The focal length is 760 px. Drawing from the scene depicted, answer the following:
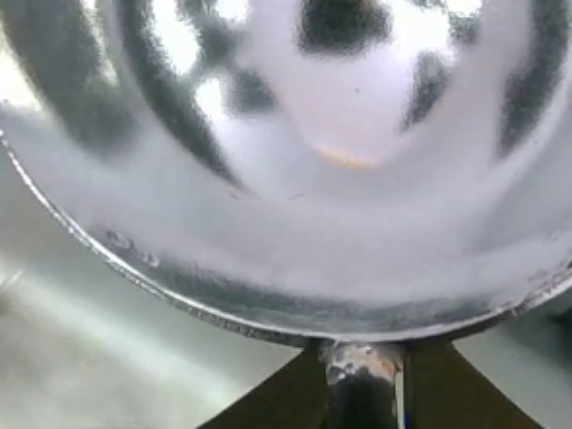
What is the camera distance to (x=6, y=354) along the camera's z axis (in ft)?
3.171

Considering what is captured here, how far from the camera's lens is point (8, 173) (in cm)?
56.1

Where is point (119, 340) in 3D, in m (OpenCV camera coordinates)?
(-0.164, 0.127, 0.806)

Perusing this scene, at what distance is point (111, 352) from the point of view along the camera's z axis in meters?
0.945

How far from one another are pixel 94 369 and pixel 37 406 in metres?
0.072

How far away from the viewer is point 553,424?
486 millimetres

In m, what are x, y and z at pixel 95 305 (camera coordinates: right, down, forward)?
(-0.172, 0.084, 0.742)

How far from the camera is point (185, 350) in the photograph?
2.392 feet

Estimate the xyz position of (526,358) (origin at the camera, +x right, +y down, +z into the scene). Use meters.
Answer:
(0.139, 0.084, 0.427)

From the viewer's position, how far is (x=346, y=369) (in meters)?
0.100

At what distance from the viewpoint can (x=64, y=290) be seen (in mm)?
745

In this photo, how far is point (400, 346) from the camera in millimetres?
107

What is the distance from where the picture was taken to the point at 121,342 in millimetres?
810
